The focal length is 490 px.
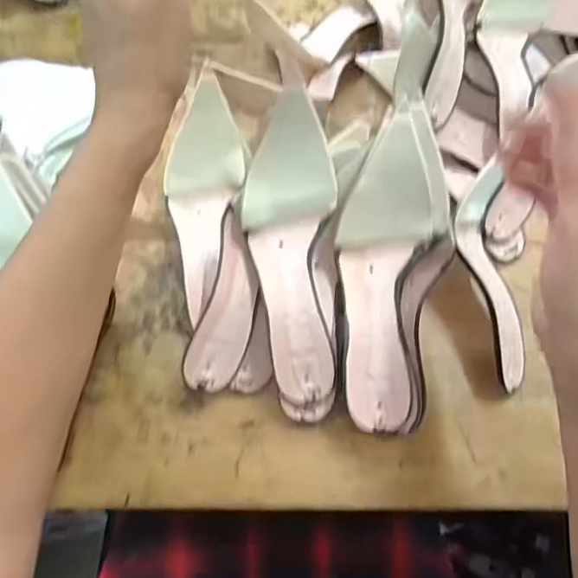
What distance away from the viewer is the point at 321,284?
1.369 ft

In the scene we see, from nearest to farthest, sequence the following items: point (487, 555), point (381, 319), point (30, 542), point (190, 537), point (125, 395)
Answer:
point (30, 542)
point (381, 319)
point (125, 395)
point (190, 537)
point (487, 555)

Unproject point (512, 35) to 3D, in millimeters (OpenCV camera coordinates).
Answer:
(229, -260, 502)

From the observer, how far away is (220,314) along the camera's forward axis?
38.7 centimetres

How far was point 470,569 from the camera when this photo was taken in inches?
36.59

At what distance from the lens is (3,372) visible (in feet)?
0.740

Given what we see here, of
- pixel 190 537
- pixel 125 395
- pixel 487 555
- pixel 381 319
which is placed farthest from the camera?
pixel 487 555

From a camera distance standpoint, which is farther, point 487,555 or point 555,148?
point 487,555

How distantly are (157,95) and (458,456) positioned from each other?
0.350 meters

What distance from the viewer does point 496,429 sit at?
1.343 ft

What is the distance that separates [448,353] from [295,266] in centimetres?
16.2

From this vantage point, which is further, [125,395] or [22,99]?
[22,99]

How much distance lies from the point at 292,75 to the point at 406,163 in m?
0.239

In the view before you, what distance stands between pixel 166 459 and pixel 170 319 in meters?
0.121

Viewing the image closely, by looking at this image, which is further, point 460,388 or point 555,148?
point 460,388

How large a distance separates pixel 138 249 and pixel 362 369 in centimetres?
24.5

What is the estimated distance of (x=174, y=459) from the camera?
0.399 m

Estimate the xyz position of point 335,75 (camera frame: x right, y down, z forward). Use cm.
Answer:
(4.7, -21.5, 49.3)

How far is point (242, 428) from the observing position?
0.410 m

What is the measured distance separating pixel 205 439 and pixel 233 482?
42 mm

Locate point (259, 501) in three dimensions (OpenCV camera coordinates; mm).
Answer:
(-24, 168, 387)

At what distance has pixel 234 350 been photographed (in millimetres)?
398

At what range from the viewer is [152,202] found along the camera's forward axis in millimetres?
490
